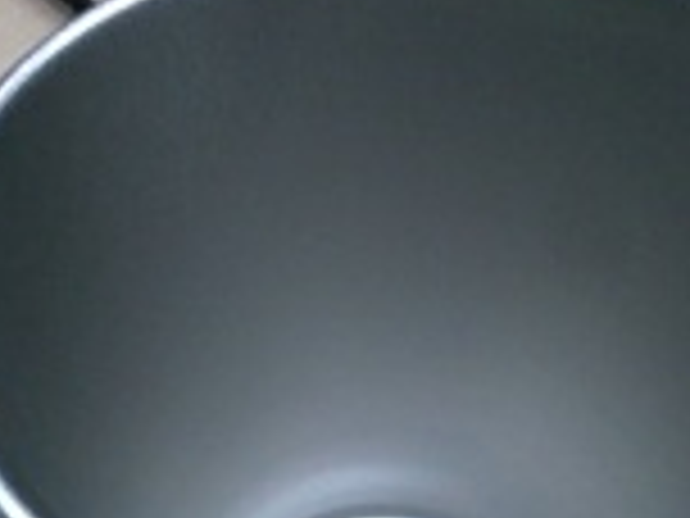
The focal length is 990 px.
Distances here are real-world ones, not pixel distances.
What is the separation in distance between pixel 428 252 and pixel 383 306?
0.010 meters

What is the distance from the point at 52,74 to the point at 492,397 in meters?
0.075

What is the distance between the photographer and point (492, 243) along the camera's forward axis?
0.404 ft

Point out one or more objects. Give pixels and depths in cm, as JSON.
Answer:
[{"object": "cup", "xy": [465, 329], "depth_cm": 13.2}]

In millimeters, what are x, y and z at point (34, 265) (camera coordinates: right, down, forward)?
(-29, 1, 90)

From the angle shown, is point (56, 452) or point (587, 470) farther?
point (587, 470)

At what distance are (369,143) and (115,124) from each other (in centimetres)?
3.3

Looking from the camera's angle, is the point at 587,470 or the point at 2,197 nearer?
the point at 2,197

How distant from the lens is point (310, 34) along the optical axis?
0.105 m

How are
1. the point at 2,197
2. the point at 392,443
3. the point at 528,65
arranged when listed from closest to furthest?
the point at 2,197
the point at 528,65
the point at 392,443

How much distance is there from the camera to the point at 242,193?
113 millimetres

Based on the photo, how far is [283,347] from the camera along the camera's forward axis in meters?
0.130

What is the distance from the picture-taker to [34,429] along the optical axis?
89mm

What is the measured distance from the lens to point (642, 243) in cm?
10.9

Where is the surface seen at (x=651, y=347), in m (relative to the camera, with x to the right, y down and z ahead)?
(0.034, 0.010, 0.112)

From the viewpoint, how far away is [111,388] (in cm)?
10.3

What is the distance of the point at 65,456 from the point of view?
0.095 m

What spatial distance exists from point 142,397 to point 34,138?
1.41 inches
